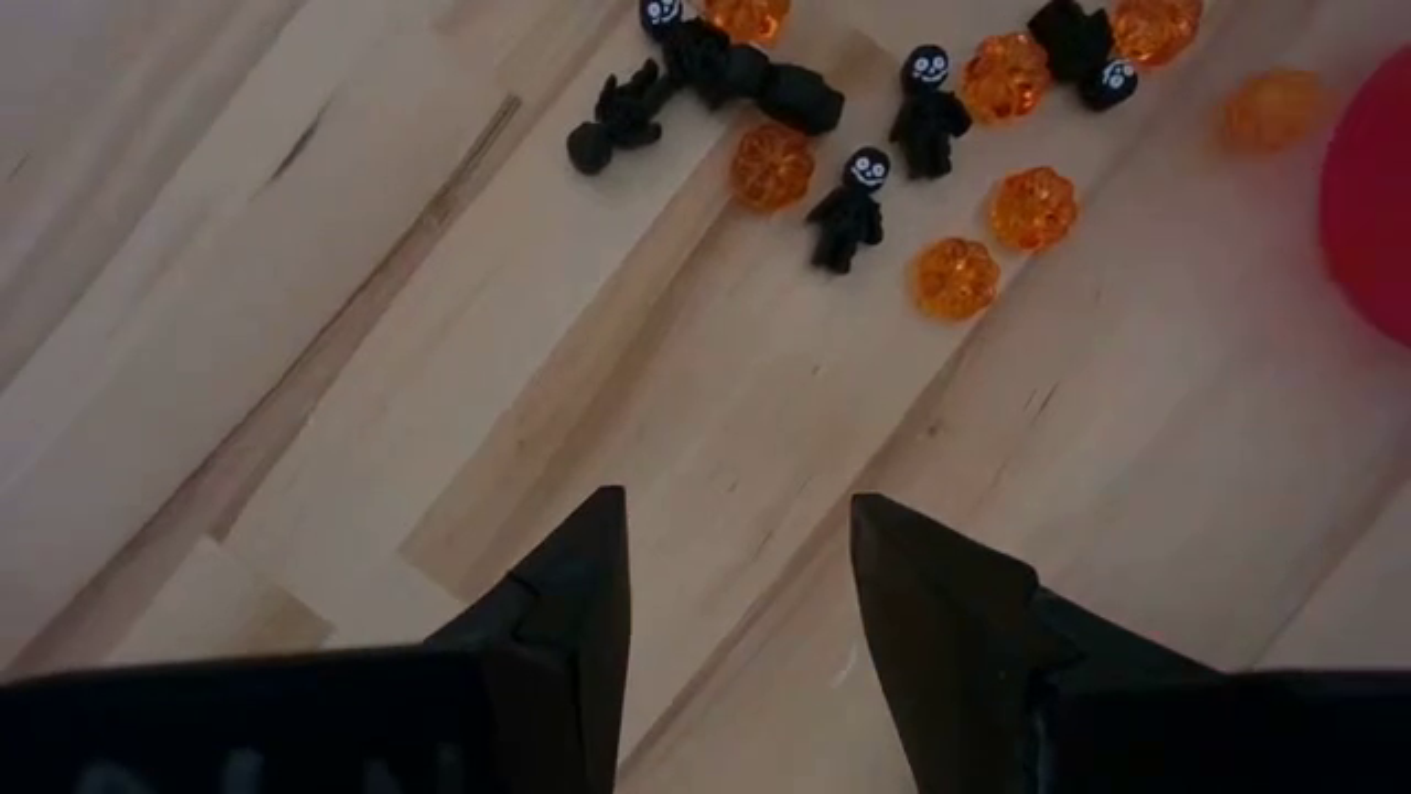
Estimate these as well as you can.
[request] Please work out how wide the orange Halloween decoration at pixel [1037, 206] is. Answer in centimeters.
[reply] 2.4cm
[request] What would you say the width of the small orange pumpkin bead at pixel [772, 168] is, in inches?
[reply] 0.9in
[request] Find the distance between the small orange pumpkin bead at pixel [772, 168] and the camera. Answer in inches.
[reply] 7.8in
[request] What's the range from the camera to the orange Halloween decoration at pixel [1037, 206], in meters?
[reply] 0.205m
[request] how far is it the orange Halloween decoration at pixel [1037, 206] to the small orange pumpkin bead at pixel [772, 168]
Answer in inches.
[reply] 3.1in
